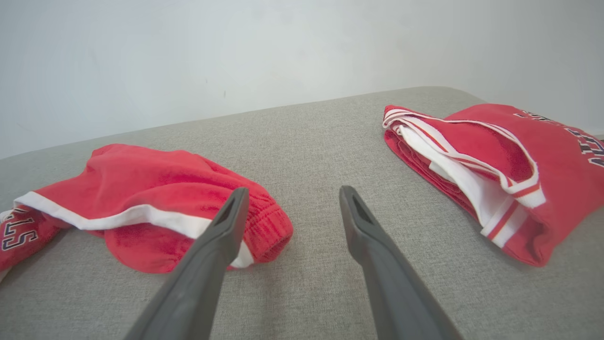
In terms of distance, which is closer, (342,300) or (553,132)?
(342,300)

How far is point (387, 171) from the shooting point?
22.7 centimetres

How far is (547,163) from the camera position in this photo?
0.576ft

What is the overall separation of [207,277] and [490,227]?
7.09 inches

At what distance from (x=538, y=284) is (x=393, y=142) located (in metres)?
0.171

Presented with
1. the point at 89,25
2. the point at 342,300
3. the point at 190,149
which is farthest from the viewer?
the point at 89,25

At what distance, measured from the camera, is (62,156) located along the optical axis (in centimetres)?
32.0

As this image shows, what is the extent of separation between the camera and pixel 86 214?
7.03 inches

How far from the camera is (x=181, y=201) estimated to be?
15.2 centimetres

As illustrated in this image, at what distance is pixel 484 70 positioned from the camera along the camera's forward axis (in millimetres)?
562

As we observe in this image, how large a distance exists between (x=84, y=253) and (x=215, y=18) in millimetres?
519

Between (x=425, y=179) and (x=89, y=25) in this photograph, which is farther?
(x=89, y=25)

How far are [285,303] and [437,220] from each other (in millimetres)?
129

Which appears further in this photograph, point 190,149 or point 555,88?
point 555,88

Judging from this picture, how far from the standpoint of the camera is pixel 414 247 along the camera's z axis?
16.5 cm

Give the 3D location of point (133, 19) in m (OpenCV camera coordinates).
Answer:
(-0.367, -0.367, 0.483)

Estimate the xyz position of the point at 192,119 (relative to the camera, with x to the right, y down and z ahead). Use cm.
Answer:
(-29.2, -18.4, 61.1)

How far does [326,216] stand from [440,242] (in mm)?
85

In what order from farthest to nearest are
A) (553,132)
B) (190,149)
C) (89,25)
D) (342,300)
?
1. (89,25)
2. (190,149)
3. (553,132)
4. (342,300)

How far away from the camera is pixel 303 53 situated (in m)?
0.535

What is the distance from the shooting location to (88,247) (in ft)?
0.624

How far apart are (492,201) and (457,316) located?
8.8cm

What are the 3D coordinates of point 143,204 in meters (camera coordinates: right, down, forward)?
(-0.106, 0.010, 0.152)
